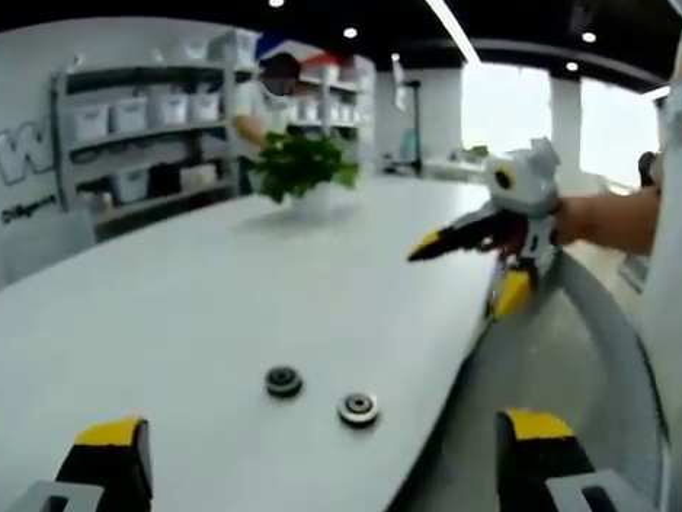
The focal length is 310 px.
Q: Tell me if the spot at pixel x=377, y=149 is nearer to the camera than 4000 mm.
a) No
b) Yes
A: a
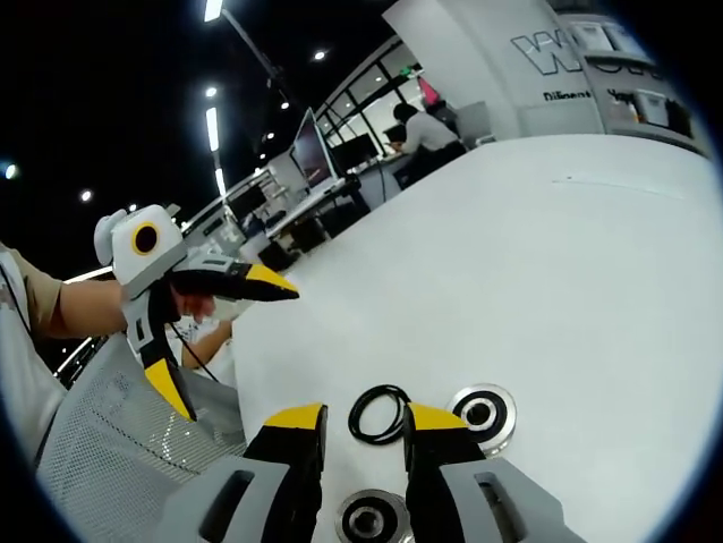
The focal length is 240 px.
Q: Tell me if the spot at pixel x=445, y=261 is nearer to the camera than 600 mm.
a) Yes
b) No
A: a
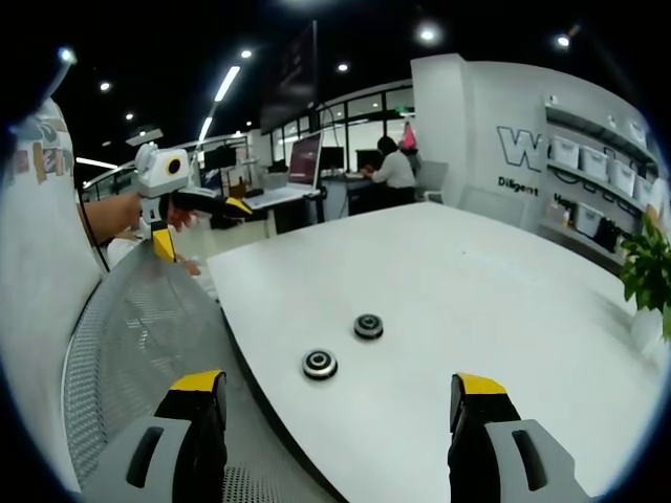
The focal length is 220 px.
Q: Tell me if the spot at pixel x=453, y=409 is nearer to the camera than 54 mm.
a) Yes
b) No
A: b
